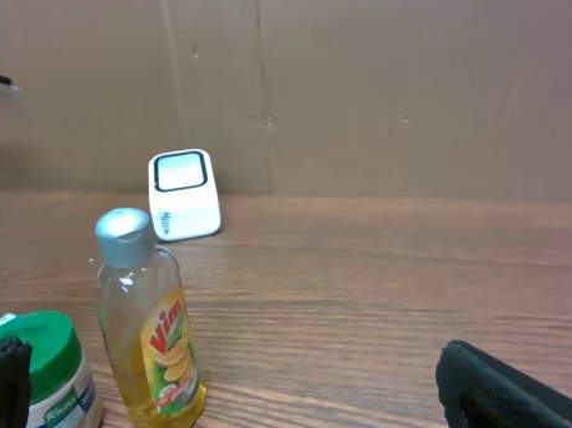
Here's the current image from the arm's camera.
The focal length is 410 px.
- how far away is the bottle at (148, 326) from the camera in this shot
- 24.1 cm
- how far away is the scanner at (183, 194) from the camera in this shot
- 53.5 cm
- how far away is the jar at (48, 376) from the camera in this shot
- 24.8 cm
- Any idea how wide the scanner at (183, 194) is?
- 9.0 cm
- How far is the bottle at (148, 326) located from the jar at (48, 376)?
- 7.2 cm
